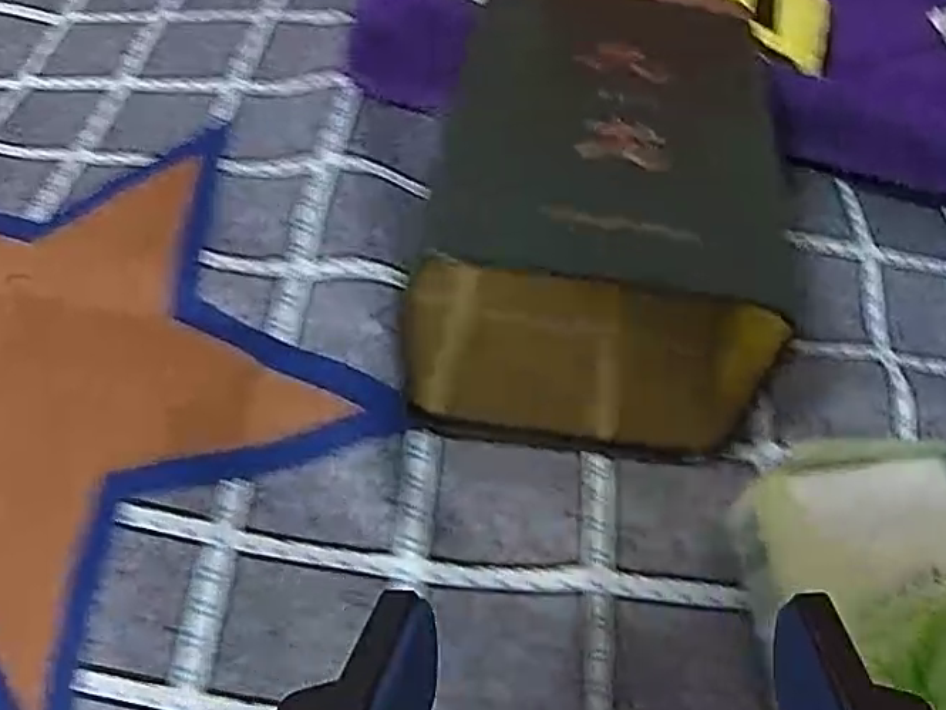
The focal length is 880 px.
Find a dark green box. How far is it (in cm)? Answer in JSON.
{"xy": [606, 174], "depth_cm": 17.7}
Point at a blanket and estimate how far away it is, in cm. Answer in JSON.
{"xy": [564, 544], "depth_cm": 19.7}
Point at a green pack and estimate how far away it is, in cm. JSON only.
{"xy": [891, 586], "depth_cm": 17.6}
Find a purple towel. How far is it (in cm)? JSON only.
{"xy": [905, 74], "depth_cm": 33.7}
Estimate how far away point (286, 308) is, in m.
0.216
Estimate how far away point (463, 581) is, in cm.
18.8
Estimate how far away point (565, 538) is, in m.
0.199
